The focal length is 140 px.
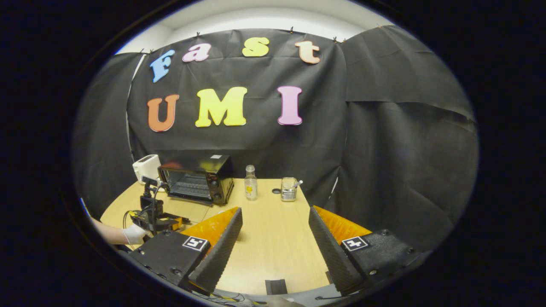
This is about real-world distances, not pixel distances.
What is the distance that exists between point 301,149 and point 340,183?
17.66 inches

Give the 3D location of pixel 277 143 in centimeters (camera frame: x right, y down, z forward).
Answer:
(2.2, -10.4, 90.2)

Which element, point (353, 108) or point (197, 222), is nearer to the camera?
point (197, 222)

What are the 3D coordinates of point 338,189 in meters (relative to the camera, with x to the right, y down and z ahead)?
(0.516, 0.299, 0.991)

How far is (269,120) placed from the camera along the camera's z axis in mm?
855

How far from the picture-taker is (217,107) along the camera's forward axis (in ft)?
2.61

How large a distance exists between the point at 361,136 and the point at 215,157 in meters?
0.90

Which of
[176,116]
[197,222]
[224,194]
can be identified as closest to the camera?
[197,222]

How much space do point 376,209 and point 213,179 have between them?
87.8cm

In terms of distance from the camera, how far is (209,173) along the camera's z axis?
1.668ft

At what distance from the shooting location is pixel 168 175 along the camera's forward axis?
0.52 meters

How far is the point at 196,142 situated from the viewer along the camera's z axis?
838 mm

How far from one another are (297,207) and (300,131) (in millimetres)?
561

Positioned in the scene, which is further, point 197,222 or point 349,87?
point 349,87

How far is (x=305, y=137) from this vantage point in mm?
910

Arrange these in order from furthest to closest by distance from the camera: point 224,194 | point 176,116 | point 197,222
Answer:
point 176,116
point 224,194
point 197,222

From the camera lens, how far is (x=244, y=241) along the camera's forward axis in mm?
377

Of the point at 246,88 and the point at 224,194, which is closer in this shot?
the point at 224,194

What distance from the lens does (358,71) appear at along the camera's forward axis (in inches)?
24.41

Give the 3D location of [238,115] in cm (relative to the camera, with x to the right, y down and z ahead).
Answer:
(-23.4, -30.7, 83.2)

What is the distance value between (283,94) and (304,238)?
0.90 metres

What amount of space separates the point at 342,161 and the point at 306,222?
669mm

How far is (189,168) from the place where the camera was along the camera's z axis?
0.53 metres
